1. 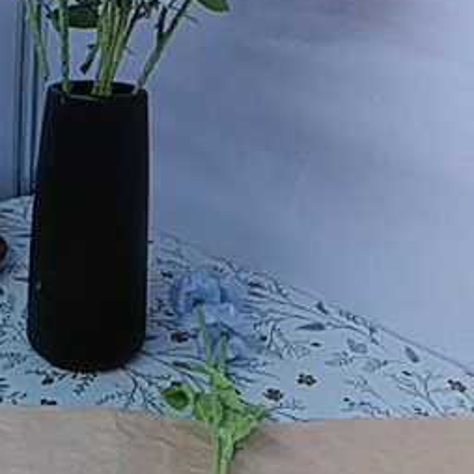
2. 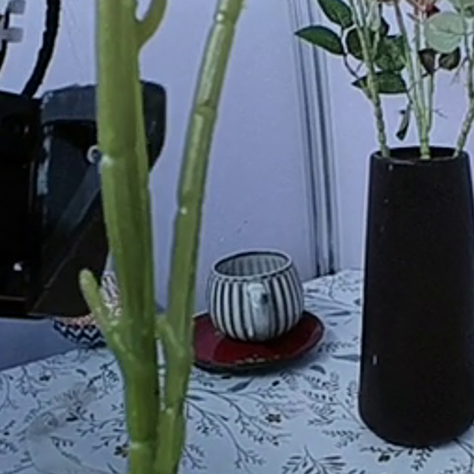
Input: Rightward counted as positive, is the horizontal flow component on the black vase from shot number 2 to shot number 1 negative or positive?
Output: negative
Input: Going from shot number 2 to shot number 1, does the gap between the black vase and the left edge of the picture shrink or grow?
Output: shrink
